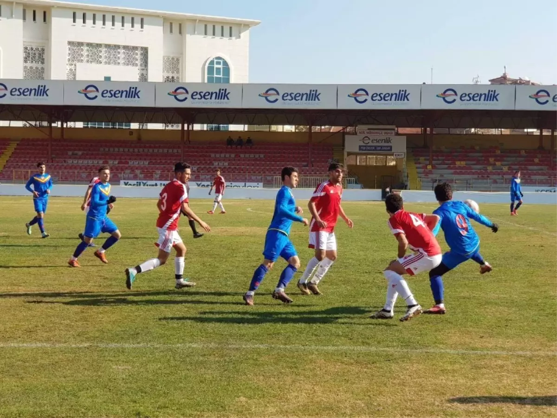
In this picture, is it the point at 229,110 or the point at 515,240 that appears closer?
the point at 515,240

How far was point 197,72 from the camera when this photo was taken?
3046 inches

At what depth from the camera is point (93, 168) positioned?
2005 inches

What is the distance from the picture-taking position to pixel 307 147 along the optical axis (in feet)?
185

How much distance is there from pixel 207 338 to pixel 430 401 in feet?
9.01

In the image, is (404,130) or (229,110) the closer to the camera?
(229,110)

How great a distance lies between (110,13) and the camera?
241ft

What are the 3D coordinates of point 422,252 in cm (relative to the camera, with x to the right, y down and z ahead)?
(176, 54, 808)

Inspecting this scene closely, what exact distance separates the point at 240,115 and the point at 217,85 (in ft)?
25.1

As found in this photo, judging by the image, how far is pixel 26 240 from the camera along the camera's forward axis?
1681 cm

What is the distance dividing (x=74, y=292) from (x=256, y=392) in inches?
210

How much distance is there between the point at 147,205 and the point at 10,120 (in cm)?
3287

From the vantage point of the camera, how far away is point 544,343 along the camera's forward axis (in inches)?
279

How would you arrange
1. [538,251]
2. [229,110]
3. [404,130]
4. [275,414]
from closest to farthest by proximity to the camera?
[275,414] → [538,251] → [229,110] → [404,130]

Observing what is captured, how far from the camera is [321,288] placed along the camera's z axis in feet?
34.1

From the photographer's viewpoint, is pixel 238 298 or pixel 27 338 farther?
pixel 238 298

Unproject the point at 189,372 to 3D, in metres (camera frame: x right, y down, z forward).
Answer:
(-0.80, 1.47, 5.98)

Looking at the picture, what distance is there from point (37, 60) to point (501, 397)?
74360 millimetres

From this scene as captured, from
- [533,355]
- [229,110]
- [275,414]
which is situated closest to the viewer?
[275,414]

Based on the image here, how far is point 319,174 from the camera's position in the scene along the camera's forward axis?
49594 mm

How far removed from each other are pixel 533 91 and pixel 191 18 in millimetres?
43041

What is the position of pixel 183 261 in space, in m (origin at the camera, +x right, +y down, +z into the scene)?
(-1.47, 0.81, 10.23)

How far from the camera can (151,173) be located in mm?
46594
